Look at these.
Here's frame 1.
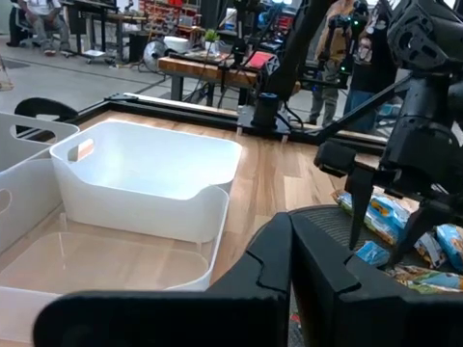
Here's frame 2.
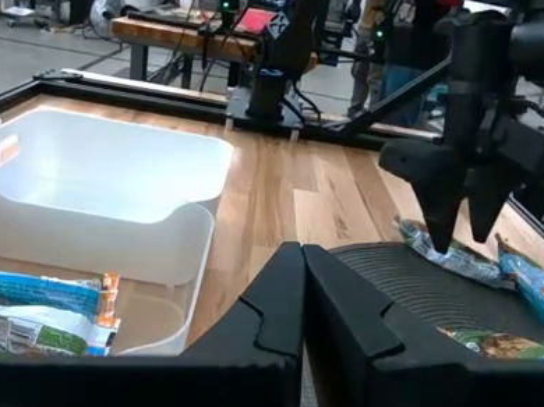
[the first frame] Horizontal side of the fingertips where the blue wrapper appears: right
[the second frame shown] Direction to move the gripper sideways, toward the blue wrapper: right.
